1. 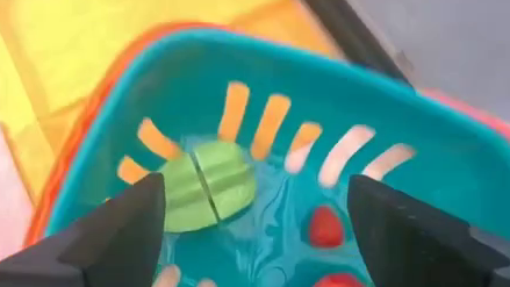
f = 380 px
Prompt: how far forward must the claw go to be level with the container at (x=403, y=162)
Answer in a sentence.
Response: The axial distance from the jaws to the container at (x=403, y=162) is 4.8 inches.

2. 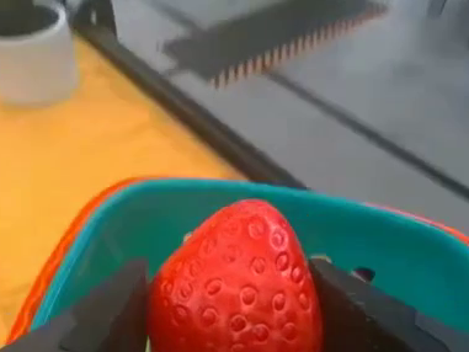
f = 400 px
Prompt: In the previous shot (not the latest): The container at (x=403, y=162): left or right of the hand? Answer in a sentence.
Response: The side of the gripper that the container at (x=403, y=162) is on is the right.

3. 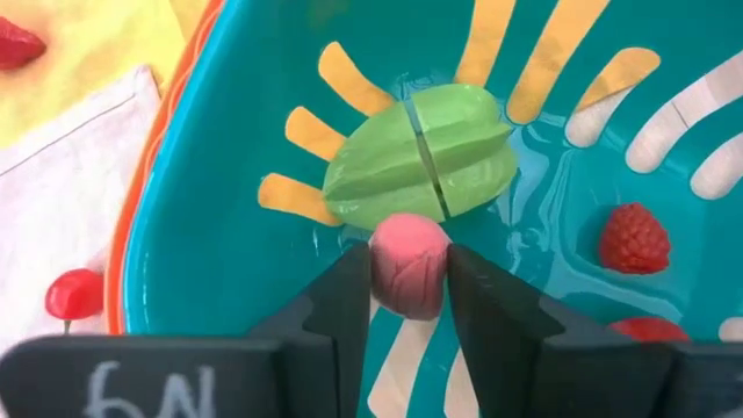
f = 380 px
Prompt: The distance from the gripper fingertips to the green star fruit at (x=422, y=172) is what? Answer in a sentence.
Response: The straight-line distance between the gripper tips and the green star fruit at (x=422, y=172) is 1.8 inches.

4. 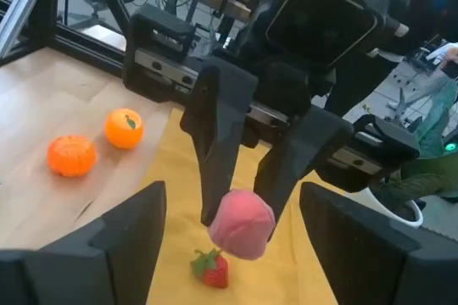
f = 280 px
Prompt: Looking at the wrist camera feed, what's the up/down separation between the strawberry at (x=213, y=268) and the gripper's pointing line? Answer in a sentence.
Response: In the wrist camera image, the vertical offset of the strawberry at (x=213, y=268) from the gripper's pointing line is 5.9 inches down.

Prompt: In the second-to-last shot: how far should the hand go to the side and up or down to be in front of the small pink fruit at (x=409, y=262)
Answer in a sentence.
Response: You point straight at the small pink fruit at (x=409, y=262) after moving 0.0 inches to the right and 0.2 inches up.

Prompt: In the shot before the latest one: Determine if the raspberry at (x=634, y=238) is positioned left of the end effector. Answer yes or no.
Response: No

